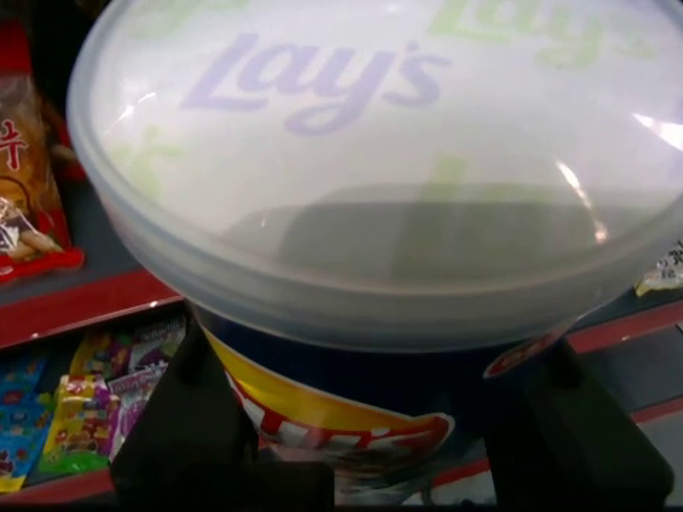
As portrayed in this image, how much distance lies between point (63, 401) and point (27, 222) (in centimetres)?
49.7

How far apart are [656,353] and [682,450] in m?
0.23

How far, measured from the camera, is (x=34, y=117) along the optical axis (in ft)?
1.52

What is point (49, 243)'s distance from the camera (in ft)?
1.36

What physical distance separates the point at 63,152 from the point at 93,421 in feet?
1.52

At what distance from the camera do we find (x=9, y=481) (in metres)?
0.71

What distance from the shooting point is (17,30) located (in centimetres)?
46.7

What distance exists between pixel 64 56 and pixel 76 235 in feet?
0.78

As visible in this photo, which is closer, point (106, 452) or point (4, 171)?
point (4, 171)

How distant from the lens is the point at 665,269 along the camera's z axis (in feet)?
2.67

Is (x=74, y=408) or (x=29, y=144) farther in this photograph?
(x=74, y=408)

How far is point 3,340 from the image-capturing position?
0.42 meters

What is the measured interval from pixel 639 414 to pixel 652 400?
0.05 metres

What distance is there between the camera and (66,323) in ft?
1.37

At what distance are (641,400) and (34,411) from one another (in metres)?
1.29

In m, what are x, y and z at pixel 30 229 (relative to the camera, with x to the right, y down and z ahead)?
(-0.285, -0.024, 0.413)

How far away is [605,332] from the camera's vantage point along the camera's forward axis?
798 millimetres

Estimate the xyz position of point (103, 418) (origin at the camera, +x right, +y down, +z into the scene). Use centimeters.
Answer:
(-39.5, 27.0, 74.7)

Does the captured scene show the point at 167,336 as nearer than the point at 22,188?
No

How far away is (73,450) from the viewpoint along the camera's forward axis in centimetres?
71.9

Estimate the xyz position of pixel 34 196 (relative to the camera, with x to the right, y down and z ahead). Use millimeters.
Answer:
(-292, -56, 430)
